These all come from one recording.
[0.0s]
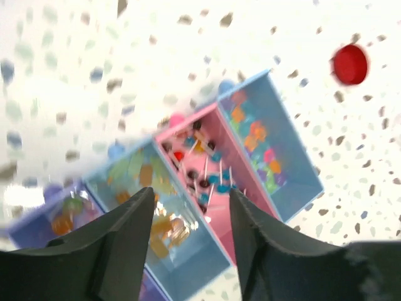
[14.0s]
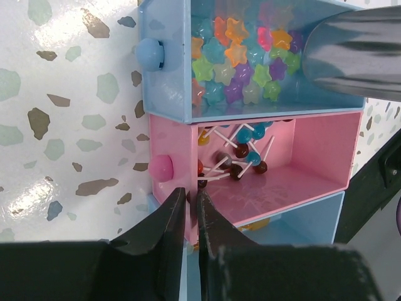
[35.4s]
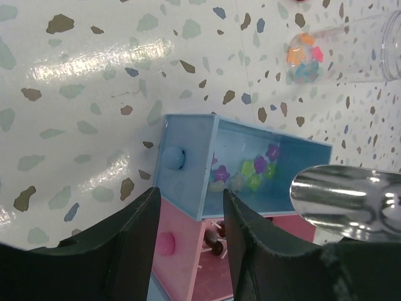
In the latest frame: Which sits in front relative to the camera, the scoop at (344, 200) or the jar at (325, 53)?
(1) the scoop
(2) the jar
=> 1
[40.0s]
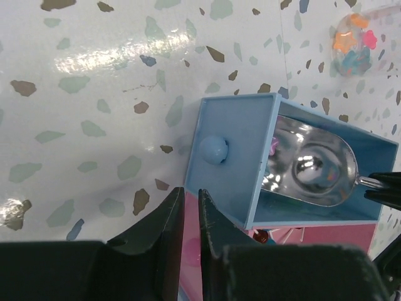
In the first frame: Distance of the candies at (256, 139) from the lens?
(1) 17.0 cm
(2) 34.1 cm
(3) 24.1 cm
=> 2
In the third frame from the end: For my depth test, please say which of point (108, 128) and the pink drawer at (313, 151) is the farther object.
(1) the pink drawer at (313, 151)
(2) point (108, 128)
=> 1
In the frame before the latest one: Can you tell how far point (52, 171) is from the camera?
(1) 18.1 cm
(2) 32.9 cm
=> 1
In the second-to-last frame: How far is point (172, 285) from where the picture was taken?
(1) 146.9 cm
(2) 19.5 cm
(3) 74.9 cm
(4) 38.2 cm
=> 2
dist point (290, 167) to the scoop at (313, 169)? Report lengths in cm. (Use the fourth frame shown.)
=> 1.8 cm
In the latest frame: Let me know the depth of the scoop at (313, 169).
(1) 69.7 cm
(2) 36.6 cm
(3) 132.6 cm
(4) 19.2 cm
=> 4
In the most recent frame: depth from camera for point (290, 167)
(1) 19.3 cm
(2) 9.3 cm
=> 1
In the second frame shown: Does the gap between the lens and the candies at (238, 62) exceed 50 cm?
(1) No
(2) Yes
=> 1
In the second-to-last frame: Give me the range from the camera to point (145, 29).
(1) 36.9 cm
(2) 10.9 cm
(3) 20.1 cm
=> 3
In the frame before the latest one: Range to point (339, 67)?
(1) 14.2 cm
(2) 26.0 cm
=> 2
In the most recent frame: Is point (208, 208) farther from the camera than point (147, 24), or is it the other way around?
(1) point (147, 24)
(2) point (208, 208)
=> 1
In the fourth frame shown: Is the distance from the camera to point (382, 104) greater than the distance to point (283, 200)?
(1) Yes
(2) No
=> 1
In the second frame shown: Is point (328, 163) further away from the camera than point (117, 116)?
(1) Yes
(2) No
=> 1
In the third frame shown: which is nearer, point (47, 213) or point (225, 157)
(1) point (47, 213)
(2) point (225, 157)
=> 1
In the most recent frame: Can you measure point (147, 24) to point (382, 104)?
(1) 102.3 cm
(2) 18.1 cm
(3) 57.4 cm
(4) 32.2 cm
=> 4
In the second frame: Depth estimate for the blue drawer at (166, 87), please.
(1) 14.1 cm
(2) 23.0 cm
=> 1
